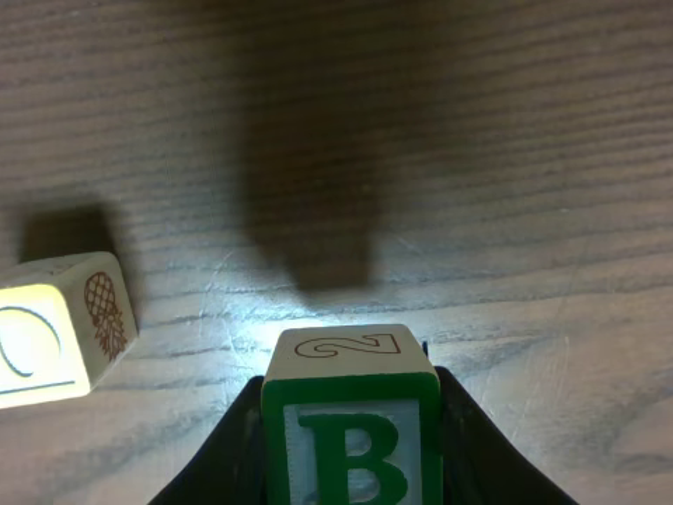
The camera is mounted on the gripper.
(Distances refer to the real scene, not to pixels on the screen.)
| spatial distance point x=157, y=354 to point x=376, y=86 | 4.1 inches |
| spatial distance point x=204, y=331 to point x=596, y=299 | 4.8 inches |
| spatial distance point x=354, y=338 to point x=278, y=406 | 1.1 inches |
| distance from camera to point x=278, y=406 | 3.2 inches |
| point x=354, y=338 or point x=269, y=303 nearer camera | Point x=354, y=338 |
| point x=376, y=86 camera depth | 4.9 inches |
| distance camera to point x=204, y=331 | 5.5 inches |
